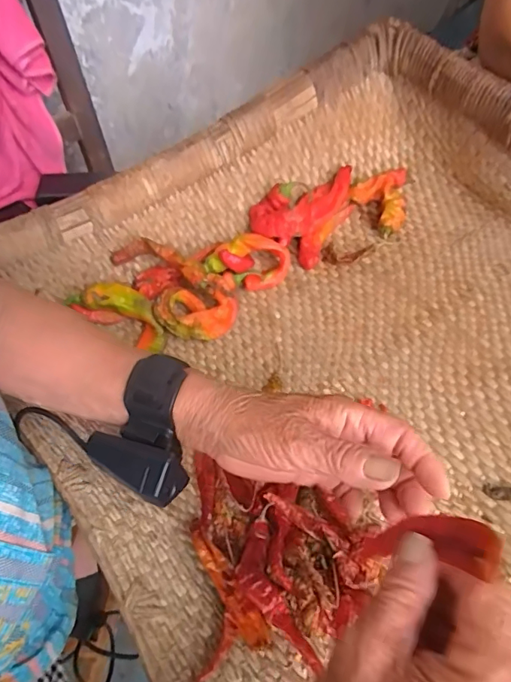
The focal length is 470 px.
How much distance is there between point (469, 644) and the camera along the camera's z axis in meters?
0.166

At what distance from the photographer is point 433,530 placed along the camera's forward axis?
8.13 inches

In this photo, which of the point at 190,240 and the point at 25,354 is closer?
the point at 25,354

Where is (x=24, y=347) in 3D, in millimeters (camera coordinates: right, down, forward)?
(-156, 6, 307)

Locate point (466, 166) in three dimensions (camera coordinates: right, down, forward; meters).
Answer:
(0.237, -0.193, 0.583)

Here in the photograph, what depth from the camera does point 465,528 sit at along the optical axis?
195 mm

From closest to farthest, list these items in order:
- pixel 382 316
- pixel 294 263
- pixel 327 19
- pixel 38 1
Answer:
1. pixel 382 316
2. pixel 294 263
3. pixel 38 1
4. pixel 327 19

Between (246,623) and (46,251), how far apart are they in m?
0.389

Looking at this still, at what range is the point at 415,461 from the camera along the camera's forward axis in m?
0.262

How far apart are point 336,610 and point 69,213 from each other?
0.424 metres

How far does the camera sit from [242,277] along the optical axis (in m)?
0.505

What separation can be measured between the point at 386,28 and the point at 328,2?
75.9cm

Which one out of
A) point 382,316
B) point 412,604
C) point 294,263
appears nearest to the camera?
point 412,604

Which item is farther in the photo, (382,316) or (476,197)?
(476,197)

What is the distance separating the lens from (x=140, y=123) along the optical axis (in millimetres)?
937

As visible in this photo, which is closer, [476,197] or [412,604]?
[412,604]

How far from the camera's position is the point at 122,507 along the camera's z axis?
348mm

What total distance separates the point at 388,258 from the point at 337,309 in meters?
0.096

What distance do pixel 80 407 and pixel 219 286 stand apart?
0.212 m

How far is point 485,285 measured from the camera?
511 millimetres

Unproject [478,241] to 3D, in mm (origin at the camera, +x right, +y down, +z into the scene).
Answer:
(244, -105, 557)

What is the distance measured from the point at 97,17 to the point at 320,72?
1.461 feet

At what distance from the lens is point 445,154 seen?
0.600 meters
